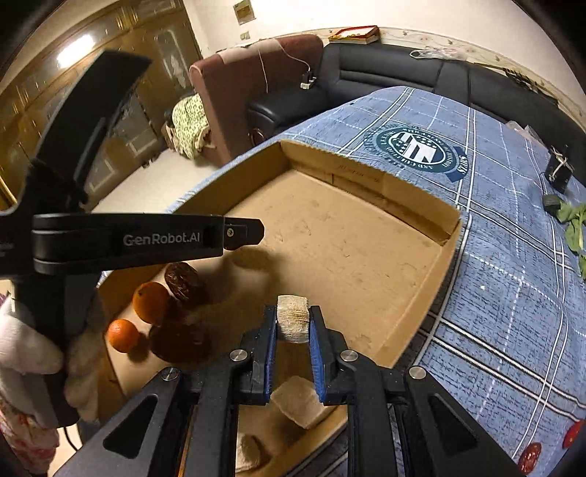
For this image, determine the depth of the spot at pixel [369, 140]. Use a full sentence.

The distance between the lens and the spot at pixel [369, 140] is 26.8 cm.

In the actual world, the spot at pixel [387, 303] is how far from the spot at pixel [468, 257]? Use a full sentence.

Measured in 3D, the distance from the spot at pixel [387, 303] to the spot at pixel [468, 257] is 9.1 cm.

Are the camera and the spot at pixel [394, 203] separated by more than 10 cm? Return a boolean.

true

